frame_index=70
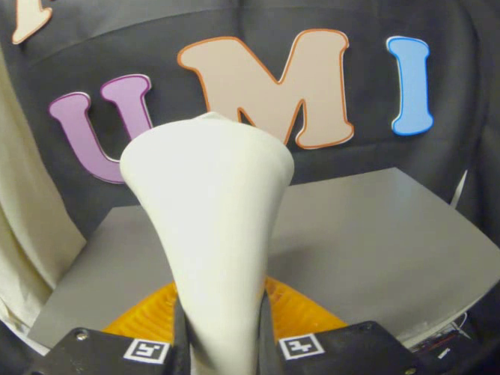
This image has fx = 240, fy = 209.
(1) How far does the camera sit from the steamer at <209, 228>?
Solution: 10.1 cm
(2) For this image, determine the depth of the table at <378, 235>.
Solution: 30.3 cm
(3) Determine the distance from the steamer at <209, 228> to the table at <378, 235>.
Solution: 29.1 cm
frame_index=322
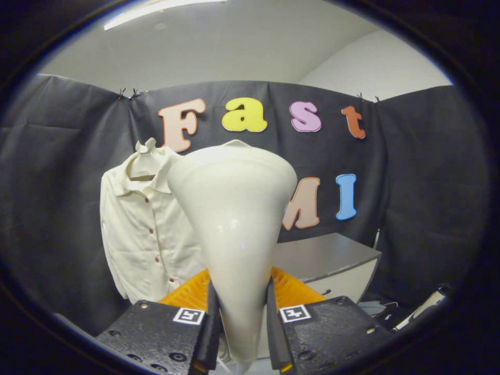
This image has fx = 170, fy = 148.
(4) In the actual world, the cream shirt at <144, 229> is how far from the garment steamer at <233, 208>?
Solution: 42.3 cm
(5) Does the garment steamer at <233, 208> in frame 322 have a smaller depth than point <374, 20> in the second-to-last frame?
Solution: Yep
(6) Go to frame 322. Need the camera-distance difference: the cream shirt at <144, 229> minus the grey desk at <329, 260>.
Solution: -7.2 cm
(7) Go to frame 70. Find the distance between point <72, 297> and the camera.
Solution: 21.3 cm
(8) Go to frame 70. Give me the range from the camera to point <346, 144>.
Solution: 50.3 cm
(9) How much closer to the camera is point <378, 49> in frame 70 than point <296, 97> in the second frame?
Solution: 43.4 cm
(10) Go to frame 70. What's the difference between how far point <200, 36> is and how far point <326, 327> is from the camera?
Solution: 28.9 cm
